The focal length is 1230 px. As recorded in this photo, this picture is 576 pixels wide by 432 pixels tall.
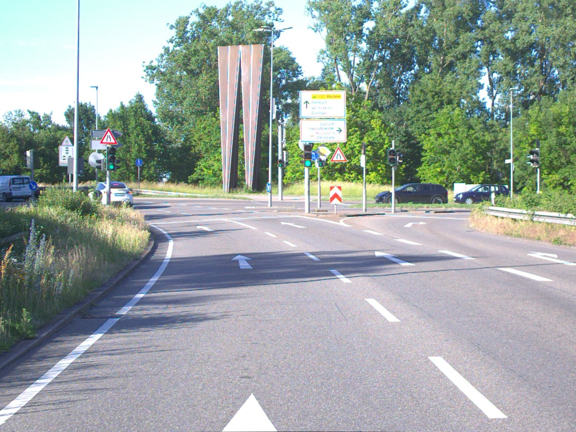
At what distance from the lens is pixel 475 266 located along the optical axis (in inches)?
902

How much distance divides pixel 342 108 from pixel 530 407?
51.1 meters

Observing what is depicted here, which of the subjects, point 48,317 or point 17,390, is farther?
point 48,317

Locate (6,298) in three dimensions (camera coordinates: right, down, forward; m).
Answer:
(-3.09, 0.90, 13.55)

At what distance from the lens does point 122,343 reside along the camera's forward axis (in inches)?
480

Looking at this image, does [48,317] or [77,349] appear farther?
[48,317]

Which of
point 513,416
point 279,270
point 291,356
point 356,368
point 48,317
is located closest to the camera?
point 513,416

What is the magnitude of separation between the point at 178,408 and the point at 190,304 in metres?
7.79

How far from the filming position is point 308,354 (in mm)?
11227

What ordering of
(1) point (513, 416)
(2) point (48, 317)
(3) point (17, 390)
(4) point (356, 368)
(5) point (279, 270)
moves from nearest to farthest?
(1) point (513, 416) → (3) point (17, 390) → (4) point (356, 368) → (2) point (48, 317) → (5) point (279, 270)

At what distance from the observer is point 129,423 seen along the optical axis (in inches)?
316

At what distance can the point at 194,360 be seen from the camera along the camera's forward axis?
11.0m

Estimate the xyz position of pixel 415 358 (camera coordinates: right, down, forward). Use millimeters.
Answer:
(1122, 1249, 10855)

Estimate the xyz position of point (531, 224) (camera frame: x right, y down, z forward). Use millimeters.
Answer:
(7148, 245, 36190)

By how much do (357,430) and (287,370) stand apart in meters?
2.62

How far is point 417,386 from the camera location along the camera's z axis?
9485 millimetres

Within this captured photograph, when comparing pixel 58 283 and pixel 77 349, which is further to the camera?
pixel 58 283

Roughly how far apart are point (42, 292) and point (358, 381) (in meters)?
5.32

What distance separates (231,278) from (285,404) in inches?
466

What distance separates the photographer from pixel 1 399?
9.01m

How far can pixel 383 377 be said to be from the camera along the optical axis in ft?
32.7

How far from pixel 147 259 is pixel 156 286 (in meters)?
6.15

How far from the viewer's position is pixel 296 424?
7.89 m
